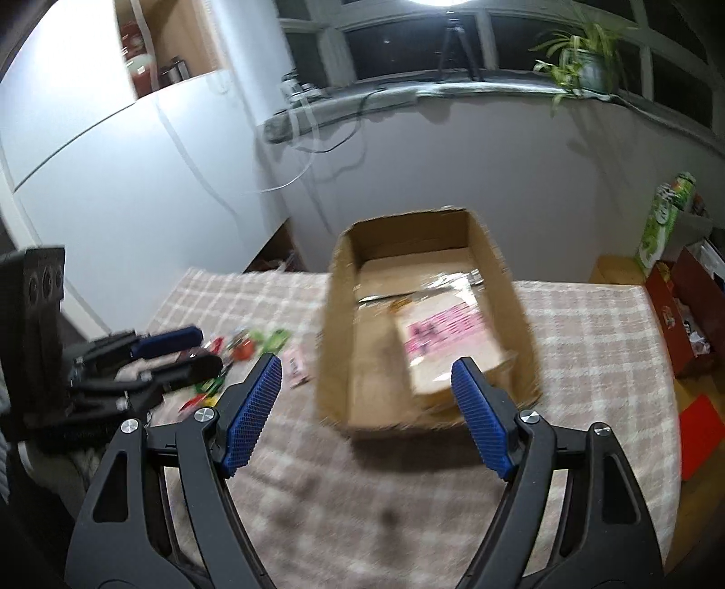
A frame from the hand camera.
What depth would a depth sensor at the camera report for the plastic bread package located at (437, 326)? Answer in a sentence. It's roughly 23.1 centimeters from the lens.
